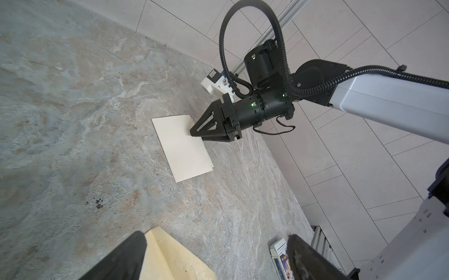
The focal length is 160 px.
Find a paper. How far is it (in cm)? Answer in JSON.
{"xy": [189, 160], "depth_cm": 33.4}
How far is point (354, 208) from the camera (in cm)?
55.9
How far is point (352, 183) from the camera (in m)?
0.556
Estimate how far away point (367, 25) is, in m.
0.498
